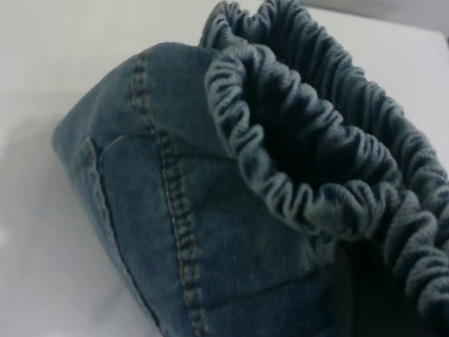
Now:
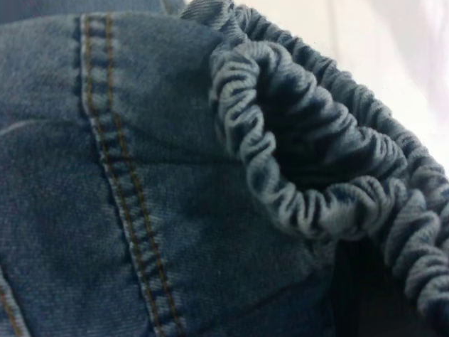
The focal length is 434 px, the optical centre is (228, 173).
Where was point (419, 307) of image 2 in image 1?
on the gripper
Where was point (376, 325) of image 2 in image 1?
on the gripper
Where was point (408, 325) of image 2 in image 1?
on the gripper
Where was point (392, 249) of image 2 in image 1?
on the gripper
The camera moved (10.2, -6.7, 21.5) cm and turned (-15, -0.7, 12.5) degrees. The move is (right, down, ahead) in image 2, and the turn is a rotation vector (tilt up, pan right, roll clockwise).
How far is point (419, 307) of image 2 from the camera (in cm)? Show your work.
Match in image 1: it moves with the camera, so can't triangulate
Depth by eye ≈ 10.7 cm
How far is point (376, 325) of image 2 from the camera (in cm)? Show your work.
Match in image 1: it moves with the camera, so can't triangulate
Depth by eye ≈ 8.5 cm
